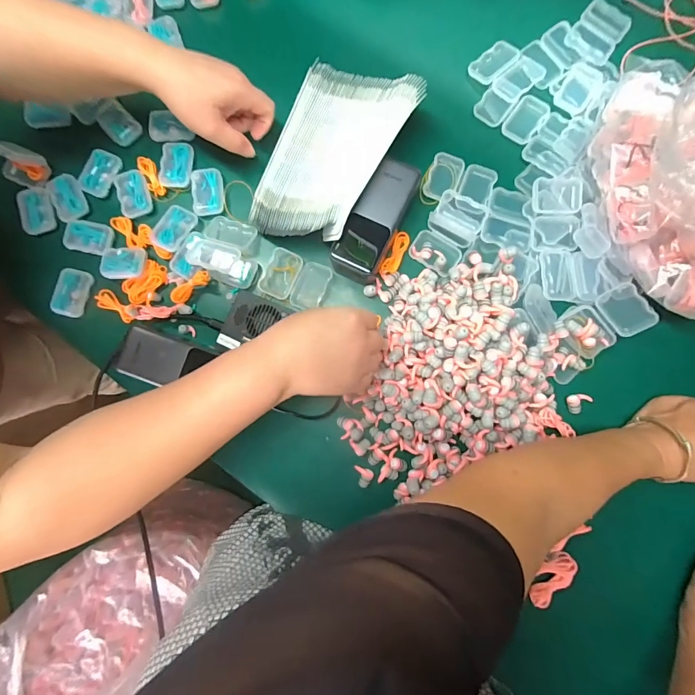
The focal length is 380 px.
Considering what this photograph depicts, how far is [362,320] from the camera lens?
0.337m

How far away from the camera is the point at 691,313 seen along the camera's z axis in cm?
37.1

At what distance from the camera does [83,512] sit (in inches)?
10.65

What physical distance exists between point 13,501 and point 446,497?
0.278 metres

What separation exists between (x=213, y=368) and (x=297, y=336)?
2.84 inches

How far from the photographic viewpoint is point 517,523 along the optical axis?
23.3 centimetres

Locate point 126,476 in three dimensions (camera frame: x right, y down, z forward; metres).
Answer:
(-0.157, 0.092, 0.274)

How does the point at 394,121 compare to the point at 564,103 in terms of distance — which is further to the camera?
the point at 564,103

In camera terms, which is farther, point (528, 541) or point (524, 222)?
point (524, 222)

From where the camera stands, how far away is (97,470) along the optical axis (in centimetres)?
26.4

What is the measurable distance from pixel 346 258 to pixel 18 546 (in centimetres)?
34.4

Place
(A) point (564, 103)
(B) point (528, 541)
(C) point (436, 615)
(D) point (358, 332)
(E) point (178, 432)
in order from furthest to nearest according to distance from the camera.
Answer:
(A) point (564, 103), (D) point (358, 332), (E) point (178, 432), (B) point (528, 541), (C) point (436, 615)

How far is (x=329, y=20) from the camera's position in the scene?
48.8 cm

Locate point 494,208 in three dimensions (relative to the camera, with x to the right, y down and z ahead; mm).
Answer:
(169, -161, 429)

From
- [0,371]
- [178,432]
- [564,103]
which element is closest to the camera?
[178,432]

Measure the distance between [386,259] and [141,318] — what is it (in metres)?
0.297

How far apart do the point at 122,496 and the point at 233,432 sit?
0.282 feet

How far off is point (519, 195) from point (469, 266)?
99 millimetres

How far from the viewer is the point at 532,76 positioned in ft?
1.433

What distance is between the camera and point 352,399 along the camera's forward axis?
16.78 inches

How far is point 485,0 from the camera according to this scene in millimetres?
485

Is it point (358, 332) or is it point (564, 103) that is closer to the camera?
point (358, 332)

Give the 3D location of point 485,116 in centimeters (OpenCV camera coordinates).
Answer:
(16.9, -28.3, 45.1)
